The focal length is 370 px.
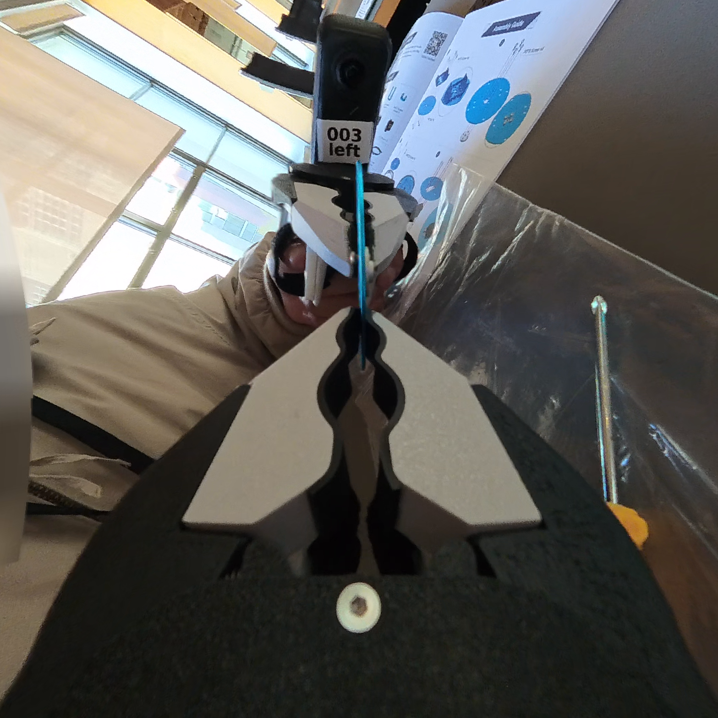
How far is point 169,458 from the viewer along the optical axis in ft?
0.25

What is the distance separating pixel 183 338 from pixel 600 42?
0.41m

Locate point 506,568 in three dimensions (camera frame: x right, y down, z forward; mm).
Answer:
(23, 33, 58)

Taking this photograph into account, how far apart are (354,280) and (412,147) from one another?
0.622 ft

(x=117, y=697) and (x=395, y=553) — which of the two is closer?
(x=117, y=697)

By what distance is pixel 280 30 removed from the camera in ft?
6.97

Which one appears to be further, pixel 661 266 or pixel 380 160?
pixel 380 160

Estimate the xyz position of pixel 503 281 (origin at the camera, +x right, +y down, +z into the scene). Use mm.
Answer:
(77, -42, 195)

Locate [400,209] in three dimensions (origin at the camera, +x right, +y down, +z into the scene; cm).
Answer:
(2.3, -8.4, 20.5)

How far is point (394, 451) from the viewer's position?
0.253 ft

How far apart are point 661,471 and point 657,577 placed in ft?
0.10

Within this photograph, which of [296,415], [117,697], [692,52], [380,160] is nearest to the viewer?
[117,697]

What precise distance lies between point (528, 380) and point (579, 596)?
0.392 feet

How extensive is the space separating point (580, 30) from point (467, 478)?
0.886 ft

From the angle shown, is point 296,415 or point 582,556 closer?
point 582,556

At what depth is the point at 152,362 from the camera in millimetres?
364

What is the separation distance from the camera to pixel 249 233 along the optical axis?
3.31 m

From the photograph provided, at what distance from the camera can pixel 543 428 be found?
0.15 metres

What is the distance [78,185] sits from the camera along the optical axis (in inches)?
87.25

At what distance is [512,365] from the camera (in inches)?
6.80

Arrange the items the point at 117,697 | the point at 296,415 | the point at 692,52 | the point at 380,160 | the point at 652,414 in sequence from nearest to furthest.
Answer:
the point at 117,697, the point at 296,415, the point at 652,414, the point at 692,52, the point at 380,160

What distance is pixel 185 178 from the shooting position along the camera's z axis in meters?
3.20

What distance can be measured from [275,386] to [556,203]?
170mm
